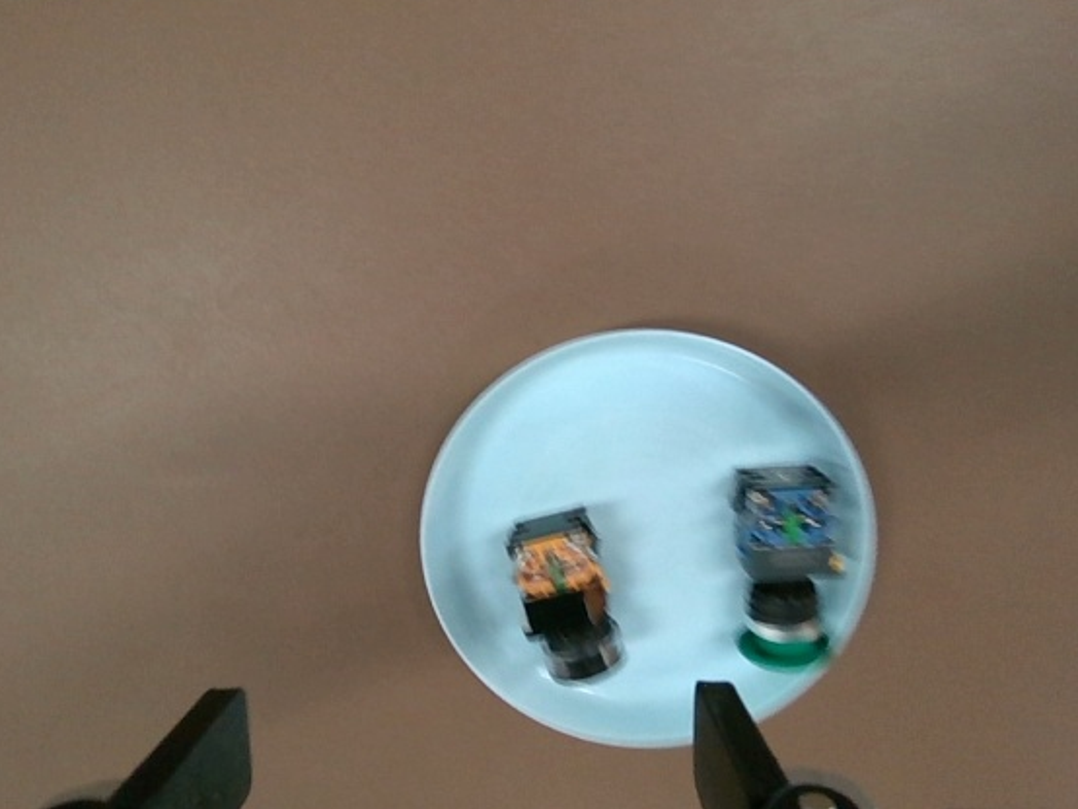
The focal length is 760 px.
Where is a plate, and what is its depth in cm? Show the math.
Position in the image: (631, 424)
Opposite edges: (421, 537), (874, 537)
Size in pixels = 874 − 421 = 453 px
Real size ≈ 18.5 cm
Distance = focal length × real size ÷ size in pixels = 760 × 18.5 ÷ 453 = 31.0 cm
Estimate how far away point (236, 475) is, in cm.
33.8
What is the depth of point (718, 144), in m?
0.288
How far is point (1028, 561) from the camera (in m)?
0.316
